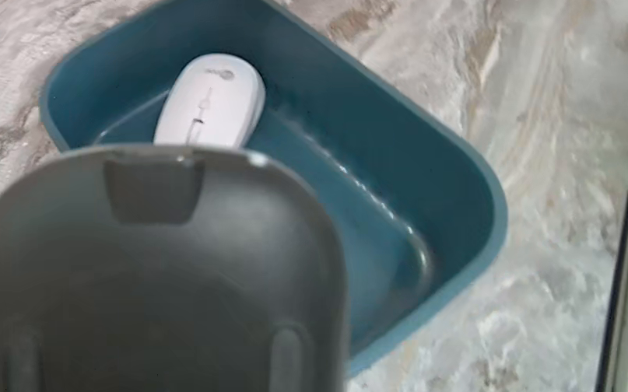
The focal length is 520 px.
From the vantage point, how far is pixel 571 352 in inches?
12.19

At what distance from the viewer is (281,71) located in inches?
14.58

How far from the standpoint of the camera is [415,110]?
0.988 feet

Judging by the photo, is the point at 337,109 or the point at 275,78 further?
the point at 275,78

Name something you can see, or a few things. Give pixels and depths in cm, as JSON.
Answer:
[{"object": "white mouse", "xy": [209, 99], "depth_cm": 34.2}]

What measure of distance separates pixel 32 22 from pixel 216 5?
0.623ft

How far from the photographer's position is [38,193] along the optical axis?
0.180 ft

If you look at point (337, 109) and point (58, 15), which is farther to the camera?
point (58, 15)

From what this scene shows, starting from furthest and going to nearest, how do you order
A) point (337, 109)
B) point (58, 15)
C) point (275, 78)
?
point (58, 15), point (275, 78), point (337, 109)

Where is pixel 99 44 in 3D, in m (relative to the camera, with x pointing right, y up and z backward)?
(-0.136, 0.092, -0.313)

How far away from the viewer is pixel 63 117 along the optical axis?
30.0 cm

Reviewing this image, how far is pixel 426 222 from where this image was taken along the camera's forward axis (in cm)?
32.2

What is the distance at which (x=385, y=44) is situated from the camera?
1.403ft

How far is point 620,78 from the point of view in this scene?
16.57 inches

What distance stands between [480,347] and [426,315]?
7.8cm

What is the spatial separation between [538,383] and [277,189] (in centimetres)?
27.3

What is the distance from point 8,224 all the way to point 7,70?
40.4cm

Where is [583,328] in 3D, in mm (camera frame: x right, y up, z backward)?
(128, -63, -318)
